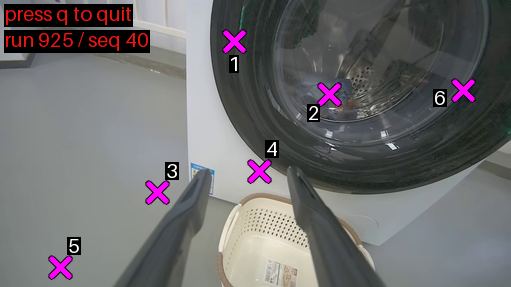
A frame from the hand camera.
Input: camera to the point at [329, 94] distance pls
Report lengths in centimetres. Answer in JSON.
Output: {"answer_cm": 39.2}
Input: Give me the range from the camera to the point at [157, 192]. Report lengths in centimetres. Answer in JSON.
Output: {"answer_cm": 52.7}
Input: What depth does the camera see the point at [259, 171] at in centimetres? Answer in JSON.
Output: {"answer_cm": 44.1}
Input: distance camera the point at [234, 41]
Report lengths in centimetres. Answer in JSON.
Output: {"answer_cm": 27.1}
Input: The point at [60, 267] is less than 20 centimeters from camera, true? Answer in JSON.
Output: {"answer": false}
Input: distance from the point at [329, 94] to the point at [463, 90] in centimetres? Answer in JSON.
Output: {"answer_cm": 19.7}
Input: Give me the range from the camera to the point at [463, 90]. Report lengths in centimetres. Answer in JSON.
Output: {"answer_cm": 25.5}
